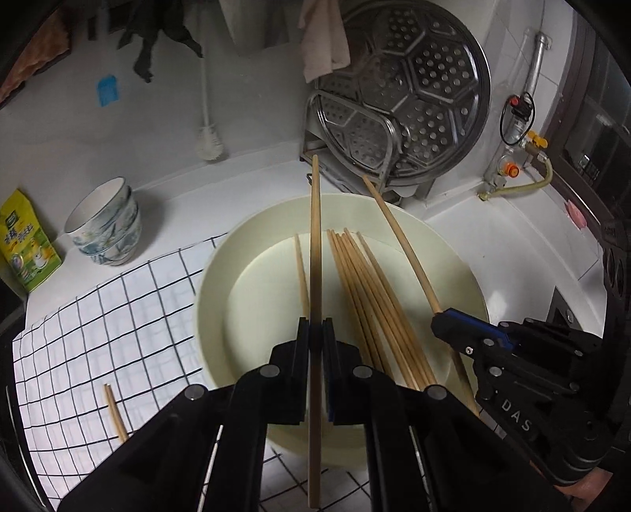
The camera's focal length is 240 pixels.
**Question:** Is the point at (486, 226) or is the point at (213, 112) the farther one from the camera?
**Answer:** It would be the point at (486, 226).

**Question:** what is distance of the point at (304, 142) to the camera
Give it in millimeters.
**Answer:** The camera is 458mm from the point at (304, 142).

**Question:** Guess how far the point at (427, 345) is from the lens. Give it in millimeters.
**Answer:** Looks like 242mm.

